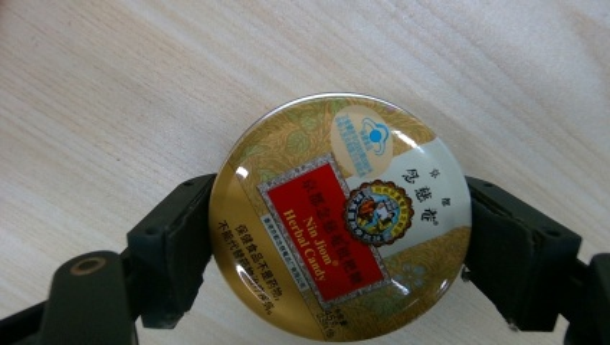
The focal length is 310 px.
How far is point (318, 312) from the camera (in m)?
0.076
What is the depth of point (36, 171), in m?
0.107
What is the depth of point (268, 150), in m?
0.069
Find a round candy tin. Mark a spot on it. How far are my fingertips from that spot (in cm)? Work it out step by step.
Where the fingertips would meet: pixel (329, 190), depth: about 11.2 cm
Round candy tin: pixel (340, 204), depth: about 7.0 cm
Ahead = object depth - fingertip depth = 7.0 - 11.2 = -4.2 cm
Right of the fingertips: about -0.1 cm
Down from the fingertips: about 0.1 cm
Straight-line distance = sqrt(ahead^2 + right^2 + down^2) = sqrt((-4.2)^2 + (-0.1)^2 + 0.1^2) = 4.2 cm
